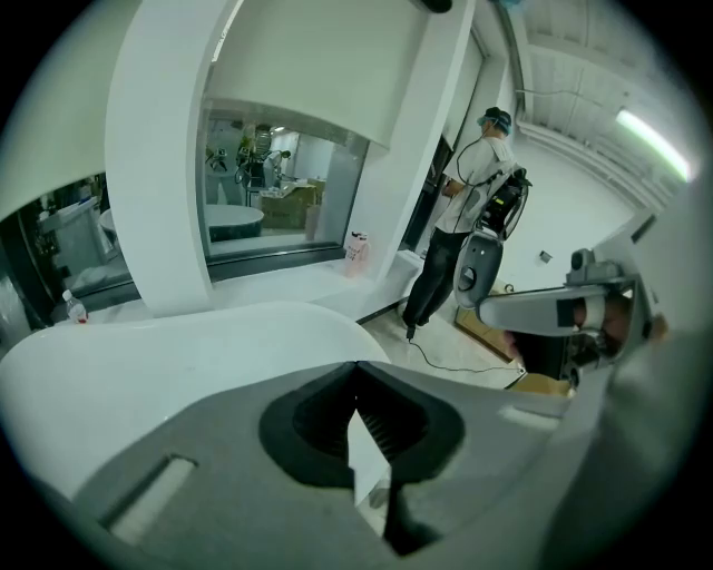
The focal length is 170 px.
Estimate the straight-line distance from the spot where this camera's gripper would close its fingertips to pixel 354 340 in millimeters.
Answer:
460

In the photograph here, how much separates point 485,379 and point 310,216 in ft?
5.680

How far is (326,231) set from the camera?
43.12 inches

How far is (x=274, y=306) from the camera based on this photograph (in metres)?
0.569

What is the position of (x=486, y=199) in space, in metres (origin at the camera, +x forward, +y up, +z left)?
(0.665, 0.429, -0.666)

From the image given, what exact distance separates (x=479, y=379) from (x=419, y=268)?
3.337 ft

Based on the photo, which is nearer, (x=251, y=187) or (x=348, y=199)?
(x=251, y=187)

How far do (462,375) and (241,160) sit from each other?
1.851 metres

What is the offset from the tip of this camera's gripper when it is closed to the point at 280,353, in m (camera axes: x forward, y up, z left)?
(0.508, -0.222, 0.303)

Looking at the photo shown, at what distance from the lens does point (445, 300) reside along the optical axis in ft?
3.827

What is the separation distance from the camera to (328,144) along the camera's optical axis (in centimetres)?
73.1

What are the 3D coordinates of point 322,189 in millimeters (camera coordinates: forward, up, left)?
(895, 555, 181)

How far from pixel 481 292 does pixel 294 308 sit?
1.058m

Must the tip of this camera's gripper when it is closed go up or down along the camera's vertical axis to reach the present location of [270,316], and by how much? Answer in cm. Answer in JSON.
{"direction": "down", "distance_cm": 5.9}

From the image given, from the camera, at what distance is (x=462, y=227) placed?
80.9cm

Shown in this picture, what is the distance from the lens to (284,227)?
35.41 inches

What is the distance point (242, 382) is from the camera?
55.7 centimetres

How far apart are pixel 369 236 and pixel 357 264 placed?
0.175 metres

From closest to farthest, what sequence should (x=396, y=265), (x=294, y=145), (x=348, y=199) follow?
1. (x=294, y=145)
2. (x=348, y=199)
3. (x=396, y=265)

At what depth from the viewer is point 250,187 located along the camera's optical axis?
2.165 ft

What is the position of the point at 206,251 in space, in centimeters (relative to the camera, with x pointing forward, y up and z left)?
(67.6, 17.0, 73.3)

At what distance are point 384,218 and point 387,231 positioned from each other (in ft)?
0.216

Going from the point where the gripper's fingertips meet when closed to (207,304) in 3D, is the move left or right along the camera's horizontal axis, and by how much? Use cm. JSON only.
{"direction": "left", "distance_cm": 51.2}

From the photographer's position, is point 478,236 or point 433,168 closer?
point 478,236

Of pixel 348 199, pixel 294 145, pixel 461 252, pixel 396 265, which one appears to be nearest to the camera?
pixel 294 145

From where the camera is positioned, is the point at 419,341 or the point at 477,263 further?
the point at 419,341

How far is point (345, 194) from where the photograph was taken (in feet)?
3.282
